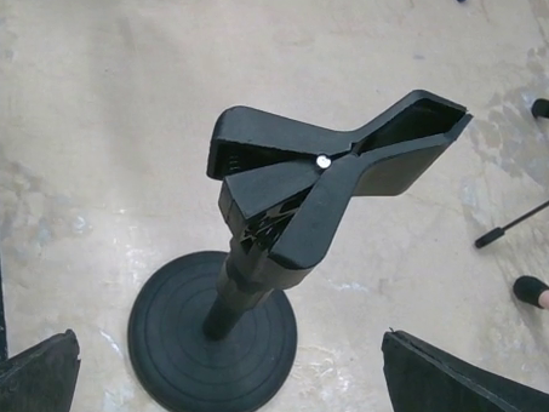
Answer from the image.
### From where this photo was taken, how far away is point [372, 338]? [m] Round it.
It's roughly 0.37 m from the lens.

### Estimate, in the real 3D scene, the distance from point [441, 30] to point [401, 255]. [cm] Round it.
It comes to 24 cm.

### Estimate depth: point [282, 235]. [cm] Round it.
I'd say 14 cm.

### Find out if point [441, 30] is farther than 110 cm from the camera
No

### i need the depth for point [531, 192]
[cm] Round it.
It's about 46 cm away.

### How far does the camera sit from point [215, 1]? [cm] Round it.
The camera is 47 cm from point [215, 1].

